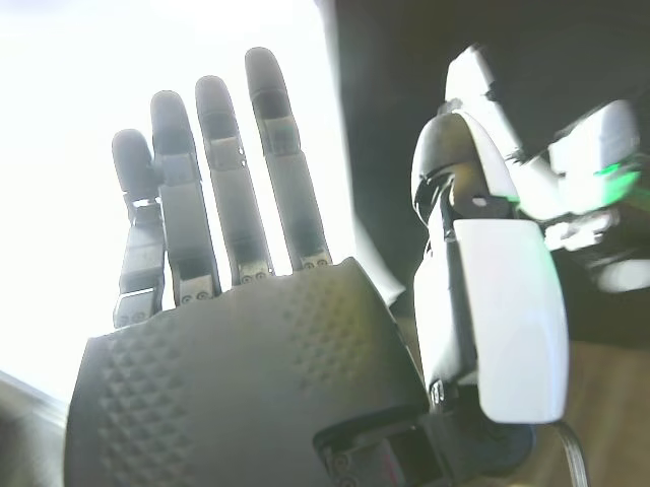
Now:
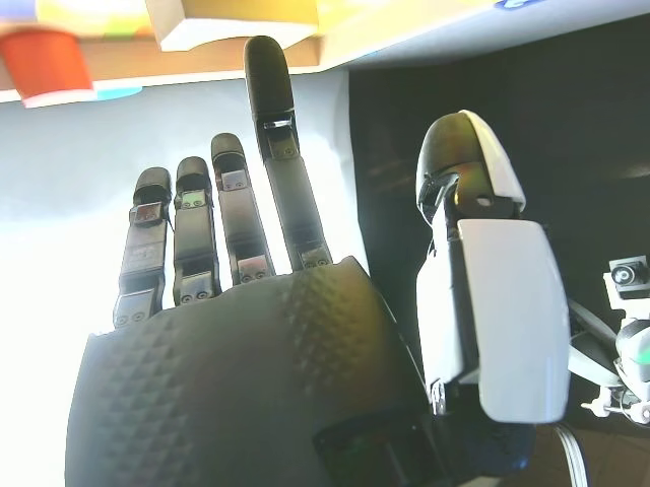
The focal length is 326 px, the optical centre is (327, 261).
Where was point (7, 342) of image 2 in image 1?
[42, 135]
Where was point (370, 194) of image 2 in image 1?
[401, 54]
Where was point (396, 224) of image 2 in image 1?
[422, 91]
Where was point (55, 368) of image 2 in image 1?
[88, 169]
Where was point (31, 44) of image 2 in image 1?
out of view
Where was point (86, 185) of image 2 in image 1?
out of view
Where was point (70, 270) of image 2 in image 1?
[105, 66]
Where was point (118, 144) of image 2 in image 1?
out of view
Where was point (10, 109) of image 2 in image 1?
out of view
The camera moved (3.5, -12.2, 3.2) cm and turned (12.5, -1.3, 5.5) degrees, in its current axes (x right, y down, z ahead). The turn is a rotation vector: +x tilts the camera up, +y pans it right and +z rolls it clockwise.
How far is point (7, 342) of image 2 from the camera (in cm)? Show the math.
In image 1: (42, 135)
Lens distortion: too large to triangulate
Estimated depth ≈ 33.4 cm
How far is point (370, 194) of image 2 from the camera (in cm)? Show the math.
In image 1: (401, 54)
Lens distortion: too large to triangulate
Estimated depth ≈ 56.5 cm
